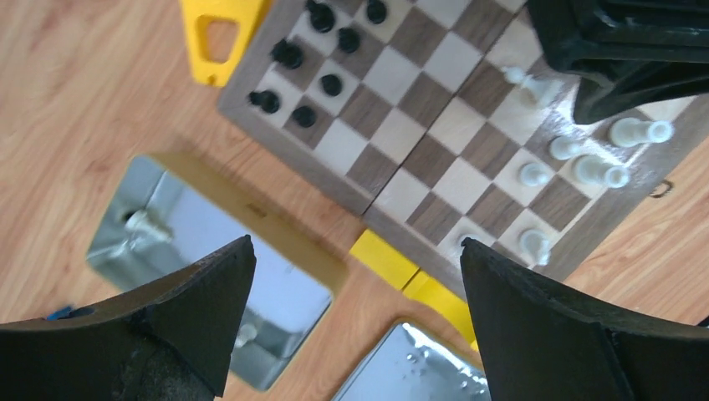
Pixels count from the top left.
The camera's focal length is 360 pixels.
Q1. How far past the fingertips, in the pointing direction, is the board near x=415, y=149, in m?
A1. About 0.113 metres.

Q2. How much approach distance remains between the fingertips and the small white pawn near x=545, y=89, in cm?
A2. About 12.8 centimetres.

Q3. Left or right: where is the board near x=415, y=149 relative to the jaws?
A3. Right.

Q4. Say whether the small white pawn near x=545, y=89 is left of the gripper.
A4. No.

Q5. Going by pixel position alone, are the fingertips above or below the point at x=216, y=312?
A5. Above.

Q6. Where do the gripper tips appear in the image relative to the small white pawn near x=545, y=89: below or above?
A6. Below.

